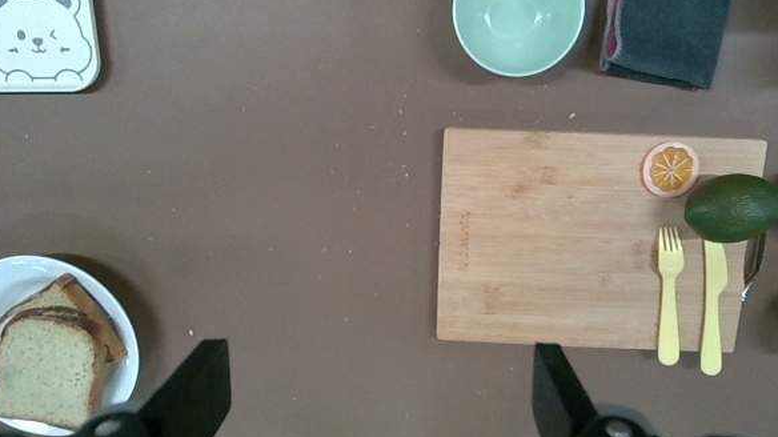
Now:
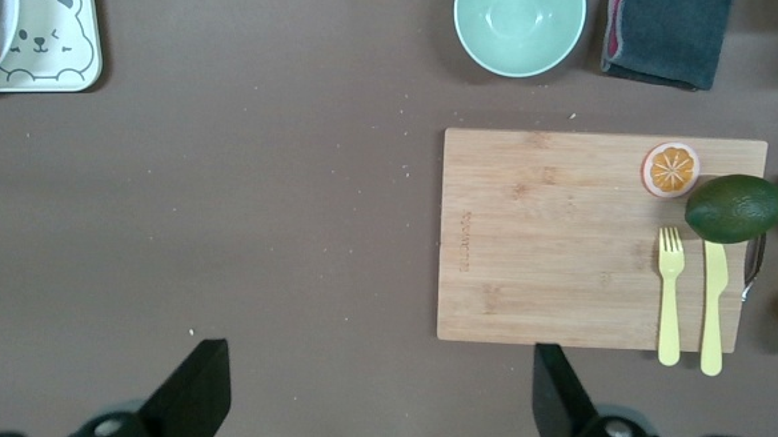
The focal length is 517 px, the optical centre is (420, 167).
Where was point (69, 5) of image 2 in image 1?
[68, 6]
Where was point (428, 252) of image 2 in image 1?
[427, 252]
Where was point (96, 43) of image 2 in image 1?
[94, 43]
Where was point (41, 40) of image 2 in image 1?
[40, 41]
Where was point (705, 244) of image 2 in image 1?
[704, 243]
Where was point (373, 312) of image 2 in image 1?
[373, 312]
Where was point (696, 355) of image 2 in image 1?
[695, 354]
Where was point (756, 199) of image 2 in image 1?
[755, 198]
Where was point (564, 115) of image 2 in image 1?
[563, 114]
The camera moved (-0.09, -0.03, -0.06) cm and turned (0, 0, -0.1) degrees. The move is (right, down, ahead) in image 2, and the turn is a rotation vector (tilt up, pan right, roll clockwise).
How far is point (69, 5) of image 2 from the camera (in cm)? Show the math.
Match in image 1: (68, 6)
Lens distortion: small
Corrected for the turn = (68, 6) rotated by (0, 0, 0.1) degrees = (68, 5)
Shift in x = 68 - 69 = -1 px, too small to triangulate
Depth by eye ≈ 54.1 cm
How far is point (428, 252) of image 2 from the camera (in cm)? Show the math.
Match in image 1: (427, 252)
Lens distortion: small
Corrected for the turn = (427, 252) rotated by (0, 0, 0.1) degrees = (427, 252)
Shift in x = 427 - 428 = -1 px, too small to triangulate
Depth by eye ≈ 57.5 cm
